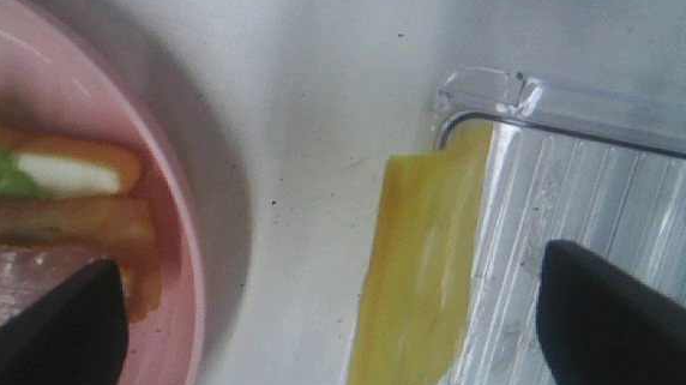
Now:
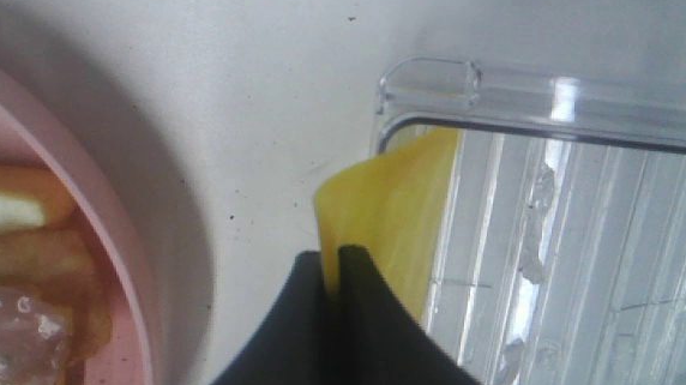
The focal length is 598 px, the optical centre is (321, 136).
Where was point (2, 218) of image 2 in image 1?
[80, 184]
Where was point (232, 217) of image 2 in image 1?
[273, 203]
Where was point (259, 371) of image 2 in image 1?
on the gripper
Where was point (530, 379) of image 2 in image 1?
[523, 364]
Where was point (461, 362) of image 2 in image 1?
[464, 347]
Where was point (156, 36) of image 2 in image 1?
[228, 35]
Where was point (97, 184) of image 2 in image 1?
[173, 158]
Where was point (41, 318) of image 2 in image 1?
hidden
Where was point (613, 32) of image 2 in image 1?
[614, 65]
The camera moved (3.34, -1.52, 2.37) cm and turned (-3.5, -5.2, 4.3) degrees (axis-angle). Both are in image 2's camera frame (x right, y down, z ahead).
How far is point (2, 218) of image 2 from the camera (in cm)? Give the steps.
Match in image 1: (80, 184)
Lens distortion: small
With the camera's turn undone = (80, 184) rotated by (3.5, 5.2, -4.3) degrees = (144, 162)
Disparity in x = 144 - 2 = 142 px
Pixels from centre = 144 - 321 = -177 px
Depth = (focal length × move right - pixels from centre × move ahead) / disparity = (598 × 3.34 - (-177) × 2.37) / 142 = (1997.32 - (-419.49)) / 142 = 2416.81 / 142 = 17.0 cm
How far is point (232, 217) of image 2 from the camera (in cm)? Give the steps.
Match in image 1: (273, 203)
Lens distortion: small
With the camera's turn undone = (273, 203) rotated by (3.5, 5.2, -4.3) degrees = (331, 167)
Disparity in x = 331 - 232 = 99 px
Pixels from centre = 331 - 321 = 10 px
Depth = (focal length × move right - pixels from centre × move ahead) / disparity = (598 × 3.34 - 10 × 2.37) / 99 = (1997.32 - 23.7) / 99 = 1973.62 / 99 = 19.9 cm
